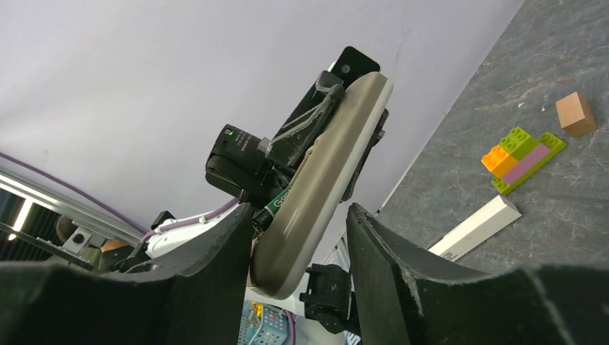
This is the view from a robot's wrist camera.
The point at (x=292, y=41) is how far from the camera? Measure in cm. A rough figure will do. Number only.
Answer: 68
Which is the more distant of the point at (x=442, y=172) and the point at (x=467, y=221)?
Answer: point at (x=442, y=172)
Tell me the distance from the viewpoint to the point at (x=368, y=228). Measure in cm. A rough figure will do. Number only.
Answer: 11
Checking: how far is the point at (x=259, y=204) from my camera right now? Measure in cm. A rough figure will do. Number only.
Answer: 35
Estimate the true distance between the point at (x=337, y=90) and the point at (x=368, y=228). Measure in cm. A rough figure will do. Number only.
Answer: 9
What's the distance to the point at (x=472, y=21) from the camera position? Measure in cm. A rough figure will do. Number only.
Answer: 70
